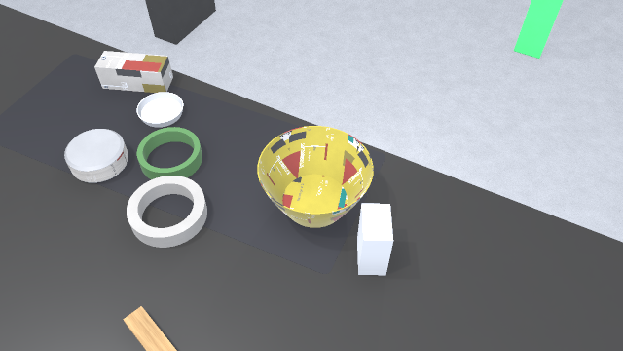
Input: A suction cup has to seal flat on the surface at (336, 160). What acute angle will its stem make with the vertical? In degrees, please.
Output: about 66°
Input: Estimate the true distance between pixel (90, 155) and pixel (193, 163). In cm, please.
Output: about 14.8 centimeters
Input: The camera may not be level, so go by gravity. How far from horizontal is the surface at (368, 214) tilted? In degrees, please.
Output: about 0°
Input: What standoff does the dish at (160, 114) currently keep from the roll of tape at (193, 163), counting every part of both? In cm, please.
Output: about 2.4 centimeters
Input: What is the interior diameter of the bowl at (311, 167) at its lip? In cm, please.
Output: about 15.0 centimeters
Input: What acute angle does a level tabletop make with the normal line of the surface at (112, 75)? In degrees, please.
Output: about 0°
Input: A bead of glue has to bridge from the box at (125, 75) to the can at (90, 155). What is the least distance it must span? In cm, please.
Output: about 12.1 centimeters
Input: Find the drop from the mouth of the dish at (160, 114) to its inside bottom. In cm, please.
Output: about 1.0 centimeters
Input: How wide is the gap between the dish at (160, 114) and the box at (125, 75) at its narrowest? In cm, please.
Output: about 0.9 centimeters
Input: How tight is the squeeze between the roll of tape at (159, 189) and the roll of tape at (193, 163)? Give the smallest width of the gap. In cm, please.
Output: about 0.6 centimeters
